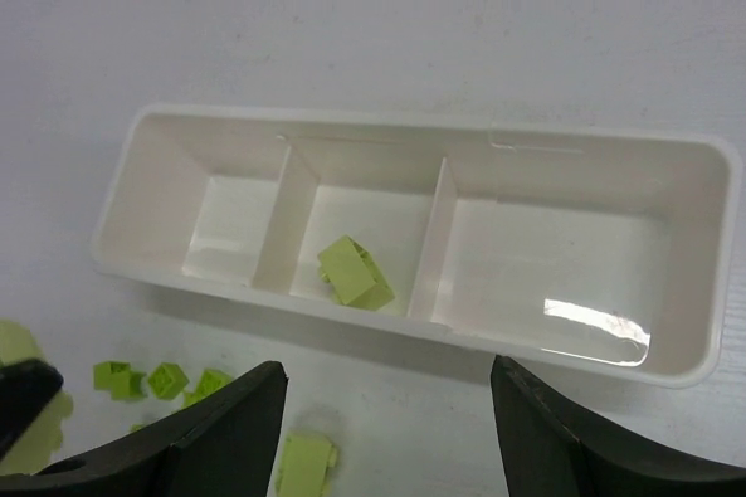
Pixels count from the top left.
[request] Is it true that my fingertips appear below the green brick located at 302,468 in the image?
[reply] no
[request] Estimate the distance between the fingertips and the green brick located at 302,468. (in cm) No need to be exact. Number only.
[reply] 11
